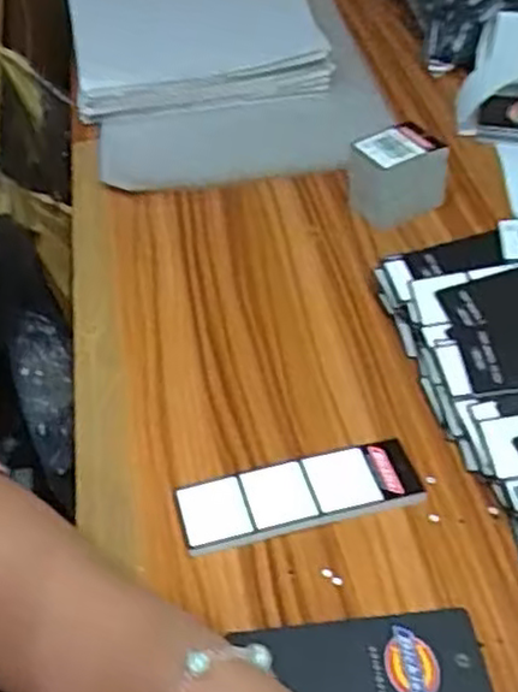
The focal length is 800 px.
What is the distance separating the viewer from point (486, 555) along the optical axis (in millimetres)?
376

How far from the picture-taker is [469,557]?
37.4 cm

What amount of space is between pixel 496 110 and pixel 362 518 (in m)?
0.404

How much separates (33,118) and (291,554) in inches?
24.53

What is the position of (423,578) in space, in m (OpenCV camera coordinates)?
(0.076, 0.107, 0.365)

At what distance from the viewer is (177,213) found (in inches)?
22.79

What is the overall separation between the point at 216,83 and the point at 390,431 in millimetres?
389

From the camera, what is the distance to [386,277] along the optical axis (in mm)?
497

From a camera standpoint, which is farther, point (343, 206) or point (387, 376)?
point (343, 206)

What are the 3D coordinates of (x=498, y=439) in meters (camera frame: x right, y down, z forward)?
(0.117, 0.046, 0.397)

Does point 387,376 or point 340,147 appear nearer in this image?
point 387,376

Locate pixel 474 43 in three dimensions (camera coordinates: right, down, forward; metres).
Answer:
(0.179, -0.251, 0.716)

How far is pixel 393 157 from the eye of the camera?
543 mm

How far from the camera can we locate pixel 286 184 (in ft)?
1.964

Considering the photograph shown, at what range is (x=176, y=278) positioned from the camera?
537 mm

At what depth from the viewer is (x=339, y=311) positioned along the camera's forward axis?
1.642ft

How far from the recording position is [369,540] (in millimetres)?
382

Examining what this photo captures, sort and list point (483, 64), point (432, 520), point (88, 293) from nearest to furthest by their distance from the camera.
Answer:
point (432, 520)
point (88, 293)
point (483, 64)

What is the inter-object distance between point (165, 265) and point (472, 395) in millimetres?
233

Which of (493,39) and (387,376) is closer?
(387,376)

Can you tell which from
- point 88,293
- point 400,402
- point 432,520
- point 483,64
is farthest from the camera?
point 483,64

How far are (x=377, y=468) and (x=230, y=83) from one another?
1.329ft

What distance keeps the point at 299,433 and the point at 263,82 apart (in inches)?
14.15
